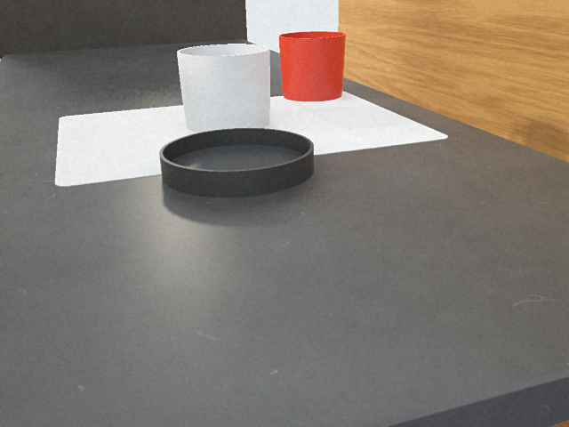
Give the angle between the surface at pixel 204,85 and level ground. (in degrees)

88

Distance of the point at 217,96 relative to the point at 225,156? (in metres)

0.103

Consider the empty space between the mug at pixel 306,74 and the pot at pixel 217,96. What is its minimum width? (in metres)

0.085

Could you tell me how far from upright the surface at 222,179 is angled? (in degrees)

0

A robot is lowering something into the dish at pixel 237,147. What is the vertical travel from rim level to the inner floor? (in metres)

0.016

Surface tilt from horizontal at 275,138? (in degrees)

90

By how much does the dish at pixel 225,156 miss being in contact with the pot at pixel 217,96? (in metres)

0.058

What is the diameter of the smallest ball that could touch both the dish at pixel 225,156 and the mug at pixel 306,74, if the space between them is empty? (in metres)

0.220

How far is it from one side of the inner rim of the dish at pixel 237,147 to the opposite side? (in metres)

0.127

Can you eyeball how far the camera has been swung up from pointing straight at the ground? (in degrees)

68

